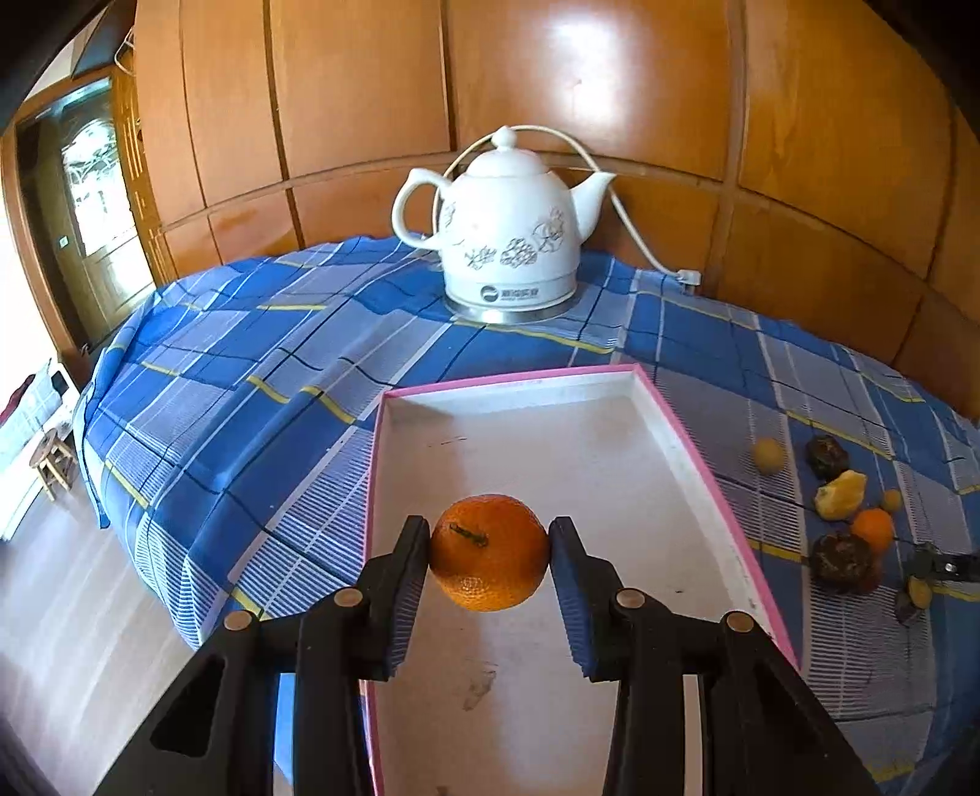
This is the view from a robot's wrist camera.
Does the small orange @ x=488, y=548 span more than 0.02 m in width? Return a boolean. True
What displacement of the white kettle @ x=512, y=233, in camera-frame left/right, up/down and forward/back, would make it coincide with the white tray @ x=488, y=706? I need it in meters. Left 0.02 m, down 0.30 m, back 0.17 m.
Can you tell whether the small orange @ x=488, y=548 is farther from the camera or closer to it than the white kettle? Closer.
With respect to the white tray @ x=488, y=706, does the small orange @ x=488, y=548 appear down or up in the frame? Up.
